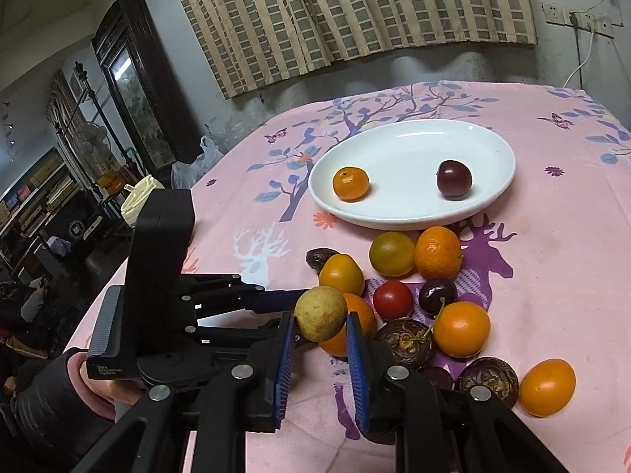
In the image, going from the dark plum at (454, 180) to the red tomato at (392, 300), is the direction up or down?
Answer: down
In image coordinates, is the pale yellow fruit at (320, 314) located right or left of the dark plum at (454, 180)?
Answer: left
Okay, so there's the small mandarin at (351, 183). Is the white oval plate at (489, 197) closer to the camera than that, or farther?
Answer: closer
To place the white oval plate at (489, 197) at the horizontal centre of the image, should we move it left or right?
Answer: left
